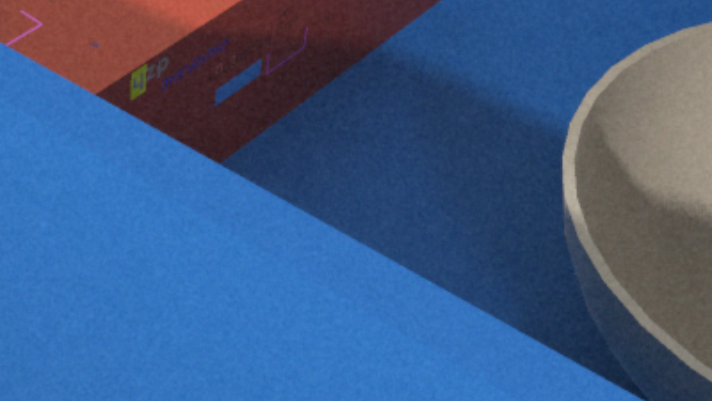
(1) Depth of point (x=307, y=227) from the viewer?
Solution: About 25.0 cm
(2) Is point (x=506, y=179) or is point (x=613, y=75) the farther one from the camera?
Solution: Point (x=506, y=179)
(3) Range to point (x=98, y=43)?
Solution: About 37.8 cm
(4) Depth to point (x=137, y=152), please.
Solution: About 26.3 cm
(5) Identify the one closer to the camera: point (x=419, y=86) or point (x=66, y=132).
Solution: Point (x=66, y=132)
